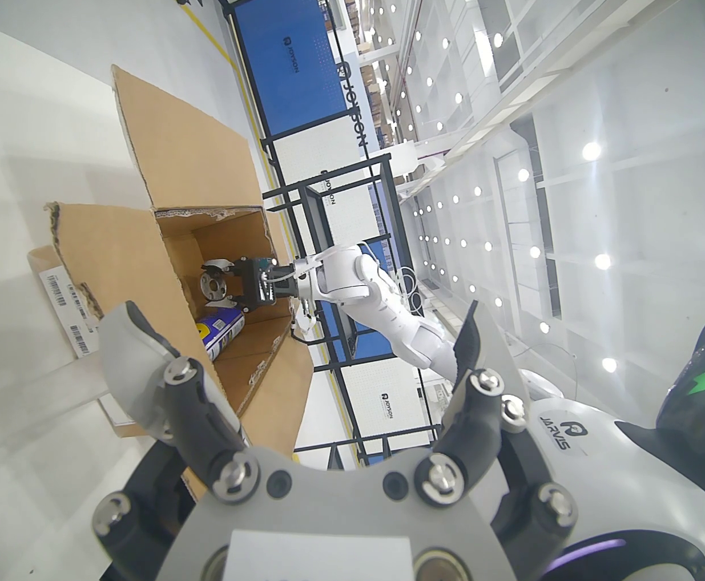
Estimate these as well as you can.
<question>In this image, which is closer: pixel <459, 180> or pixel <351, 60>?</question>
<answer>pixel <351, 60></answer>
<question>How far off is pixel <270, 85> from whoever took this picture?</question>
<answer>9.5 feet</answer>
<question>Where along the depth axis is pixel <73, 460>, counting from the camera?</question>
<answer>0.8 feet</answer>
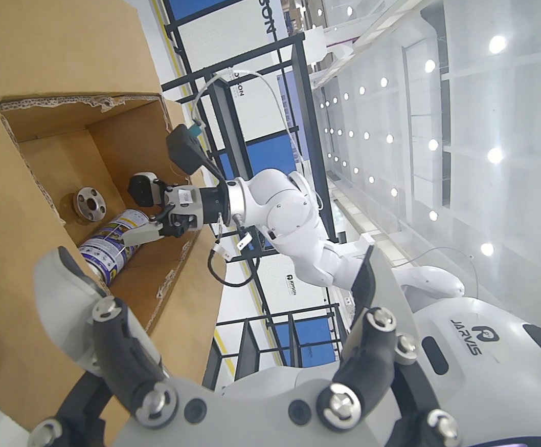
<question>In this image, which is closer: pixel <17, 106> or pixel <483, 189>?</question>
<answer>pixel <17, 106></answer>
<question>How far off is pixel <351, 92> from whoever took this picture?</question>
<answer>19.7 feet</answer>
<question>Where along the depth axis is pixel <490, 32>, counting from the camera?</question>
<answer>11.1 feet</answer>
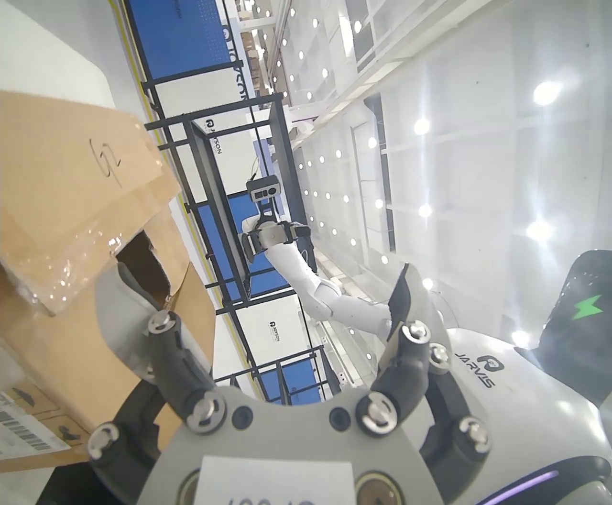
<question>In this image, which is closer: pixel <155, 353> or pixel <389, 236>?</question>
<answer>pixel <155, 353></answer>
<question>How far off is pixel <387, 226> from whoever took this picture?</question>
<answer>17.1 feet</answer>
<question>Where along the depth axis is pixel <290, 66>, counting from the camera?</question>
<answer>17.0 feet</answer>
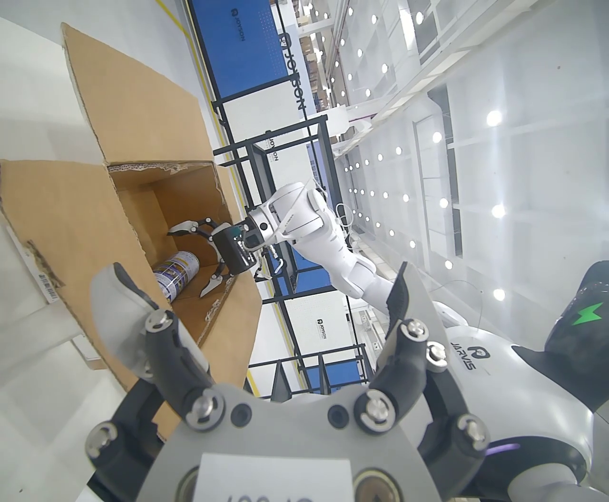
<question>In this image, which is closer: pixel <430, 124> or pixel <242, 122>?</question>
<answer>pixel <242, 122></answer>
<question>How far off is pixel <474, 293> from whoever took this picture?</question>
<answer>14.4 feet</answer>
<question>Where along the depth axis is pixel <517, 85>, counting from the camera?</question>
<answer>9.8 feet</answer>
